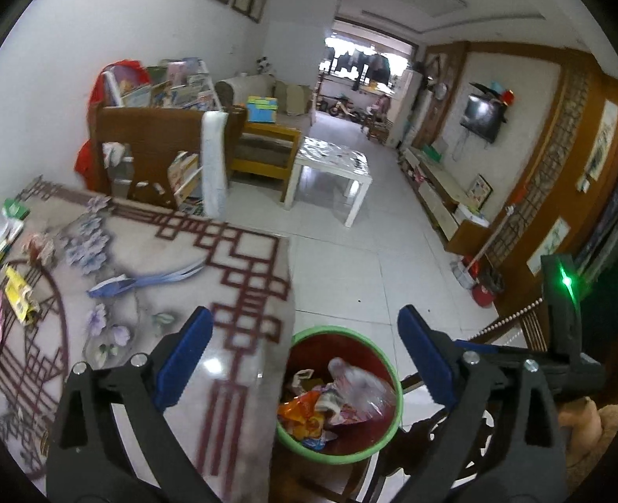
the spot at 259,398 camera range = 0.25 m
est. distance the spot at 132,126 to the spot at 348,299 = 1.30 m
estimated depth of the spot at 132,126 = 0.37 m
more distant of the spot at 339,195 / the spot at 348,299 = the spot at 339,195
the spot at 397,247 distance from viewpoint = 1.88 m
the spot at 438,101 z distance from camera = 2.86 m
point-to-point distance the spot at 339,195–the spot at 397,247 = 0.75 m
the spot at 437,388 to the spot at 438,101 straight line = 4.17 m
